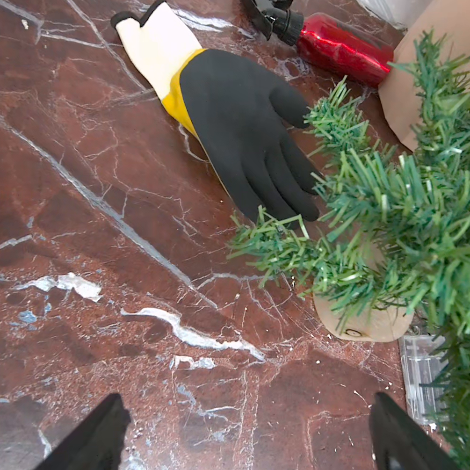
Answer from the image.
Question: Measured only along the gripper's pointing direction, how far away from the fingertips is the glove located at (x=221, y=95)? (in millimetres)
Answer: Something like 248 mm.

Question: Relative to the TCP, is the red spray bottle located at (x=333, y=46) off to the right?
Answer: Yes

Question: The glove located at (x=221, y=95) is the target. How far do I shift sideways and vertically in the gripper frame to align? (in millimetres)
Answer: To center the glove located at (x=221, y=95) on the tool axis, the gripper moves 22 mm left and 62 mm up.

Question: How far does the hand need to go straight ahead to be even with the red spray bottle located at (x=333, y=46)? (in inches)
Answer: About 13.6 in along the axis.

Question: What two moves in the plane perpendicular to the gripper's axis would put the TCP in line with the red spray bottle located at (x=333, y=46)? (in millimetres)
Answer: The gripper should go 100 mm right and 102 mm up.

